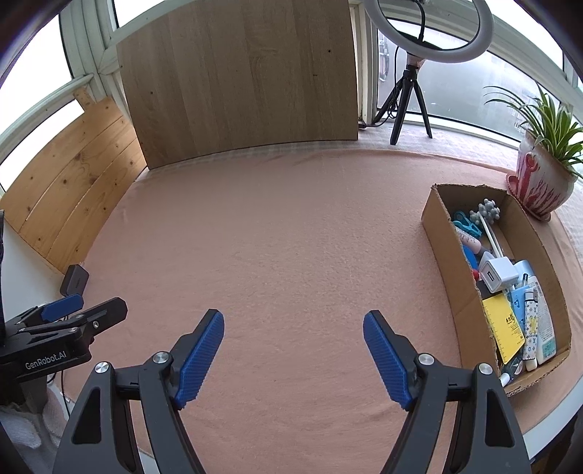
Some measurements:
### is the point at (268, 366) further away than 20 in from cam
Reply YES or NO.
NO.

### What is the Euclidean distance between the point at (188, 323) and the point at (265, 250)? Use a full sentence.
A straight line from the point at (188, 323) to the point at (265, 250) would be 135 mm long.

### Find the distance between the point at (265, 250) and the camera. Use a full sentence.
From the viewpoint of this photo, the point at (265, 250) is 288 mm away.

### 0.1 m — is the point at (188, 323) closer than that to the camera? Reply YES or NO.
NO.

